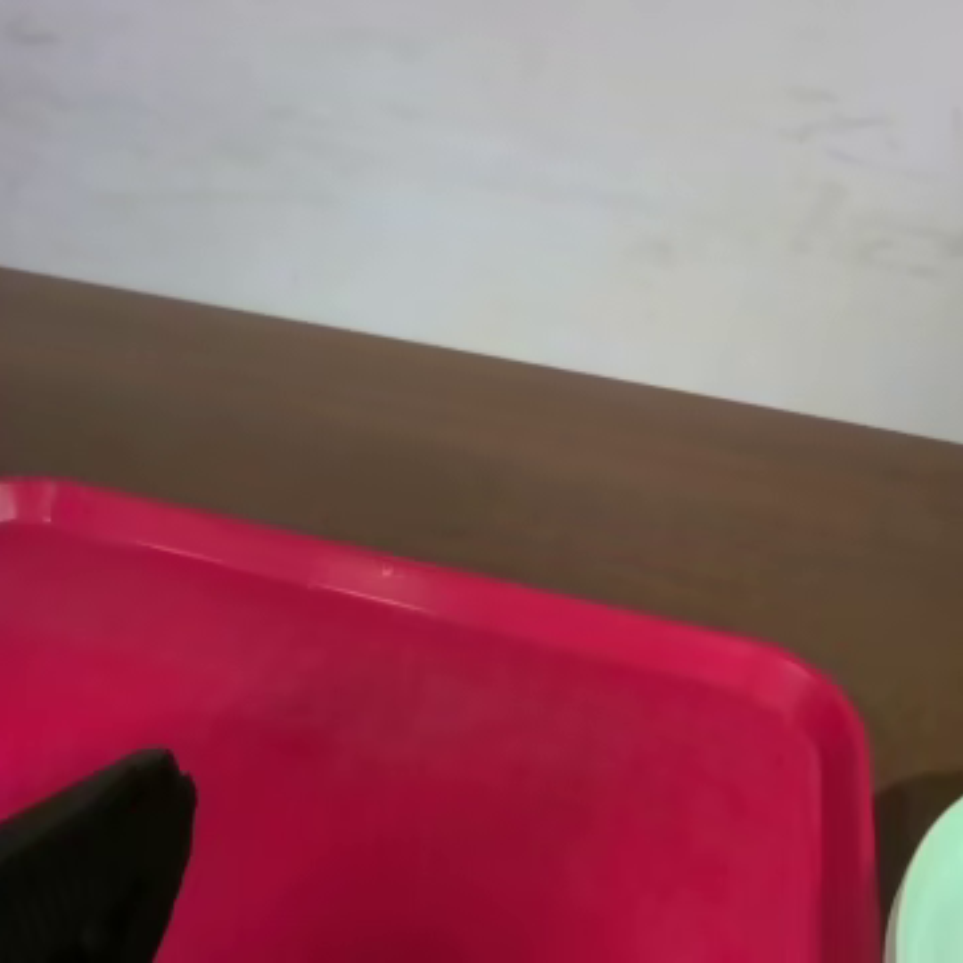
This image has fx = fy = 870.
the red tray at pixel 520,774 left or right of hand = left
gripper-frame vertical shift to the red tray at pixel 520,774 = down by 5.9 inches
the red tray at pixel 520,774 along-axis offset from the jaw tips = 6.4 inches
